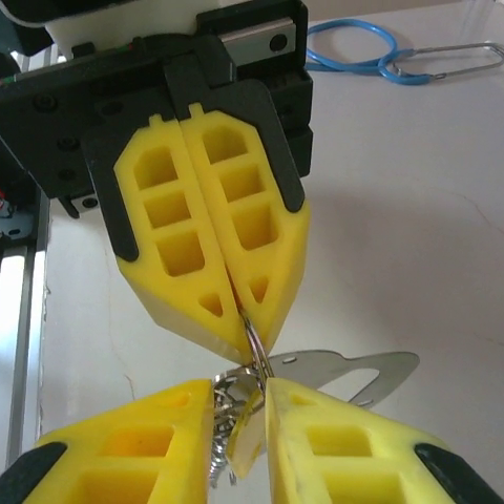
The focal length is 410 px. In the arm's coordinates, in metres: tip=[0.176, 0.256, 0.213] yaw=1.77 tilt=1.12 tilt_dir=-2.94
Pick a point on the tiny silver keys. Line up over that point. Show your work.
Tiny silver keys: at (223, 412)
Spot straight below the gripper: (239, 434)
Error right in the image ≈ -0.005 m
Error up in the image ≈ 0.006 m
Image right, in the arm's axes = (cos(yaw), sin(yaw)) = (cos(1.77), sin(1.77)) = (-0.198, 0.980)
Image up, in the arm's axes = (-sin(yaw), cos(yaw)) = (-0.980, -0.198)
Move = error right × image right + error up × image up = -0.005 × (-0.198, 0.980) + 0.006 × (-0.980, -0.198) = (-0.005, -0.006) m
New position = tip + move = (0.176, 0.256) + (-0.005, -0.006) = (0.171, 0.250) m
Distance to move = √((-0.005)² + (-0.006)²) = 0.008 m
Lined up before the move (within 0.02 m)? 0.008 < 0.02, so yes
